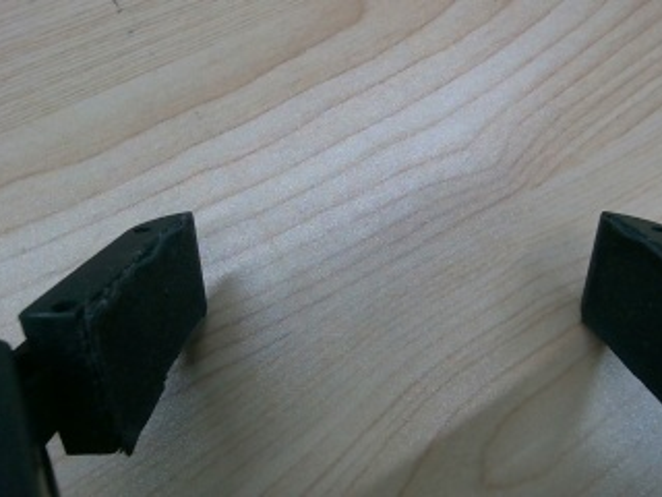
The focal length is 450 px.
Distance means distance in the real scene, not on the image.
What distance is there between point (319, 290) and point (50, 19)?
4.70 inches

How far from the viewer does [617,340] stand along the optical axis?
79 millimetres

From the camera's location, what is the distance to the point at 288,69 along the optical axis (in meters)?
0.129

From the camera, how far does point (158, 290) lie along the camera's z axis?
7.8cm

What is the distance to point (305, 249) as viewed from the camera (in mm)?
107

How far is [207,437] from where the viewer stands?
3.62 inches

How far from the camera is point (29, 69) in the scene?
0.437 feet

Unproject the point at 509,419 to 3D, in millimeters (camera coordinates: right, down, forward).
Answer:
(37, 35, 90)

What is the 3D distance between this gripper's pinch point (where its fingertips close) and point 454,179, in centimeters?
2.4

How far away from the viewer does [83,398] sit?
0.064m

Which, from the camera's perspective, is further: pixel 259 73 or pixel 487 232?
pixel 259 73

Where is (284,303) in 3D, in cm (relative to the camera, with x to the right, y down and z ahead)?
(-1.0, 1.2, 10.2)

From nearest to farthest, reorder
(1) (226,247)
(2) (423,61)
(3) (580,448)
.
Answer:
(3) (580,448) < (1) (226,247) < (2) (423,61)

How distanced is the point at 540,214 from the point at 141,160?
102mm

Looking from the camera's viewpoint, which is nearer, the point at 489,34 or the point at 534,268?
the point at 534,268

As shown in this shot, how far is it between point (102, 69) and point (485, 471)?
0.465 feet

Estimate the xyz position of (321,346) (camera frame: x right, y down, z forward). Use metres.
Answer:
(-0.002, 0.021, 0.098)

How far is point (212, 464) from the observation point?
9.0 centimetres

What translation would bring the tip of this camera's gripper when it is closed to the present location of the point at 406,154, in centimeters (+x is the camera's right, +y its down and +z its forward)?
(0.2, -2.7, 0.5)

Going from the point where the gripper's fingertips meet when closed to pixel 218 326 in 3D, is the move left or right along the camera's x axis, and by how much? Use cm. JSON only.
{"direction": "left", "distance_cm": 4.3}

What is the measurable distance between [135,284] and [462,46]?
0.366 feet

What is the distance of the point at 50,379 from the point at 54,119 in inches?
3.50

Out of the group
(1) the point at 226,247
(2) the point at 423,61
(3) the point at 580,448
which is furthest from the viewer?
(2) the point at 423,61

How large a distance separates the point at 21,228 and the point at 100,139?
0.029m

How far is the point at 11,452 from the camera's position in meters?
0.049

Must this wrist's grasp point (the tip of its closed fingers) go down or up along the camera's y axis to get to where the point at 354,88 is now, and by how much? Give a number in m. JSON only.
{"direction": "up", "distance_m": 0.047}

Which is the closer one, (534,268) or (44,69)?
(534,268)
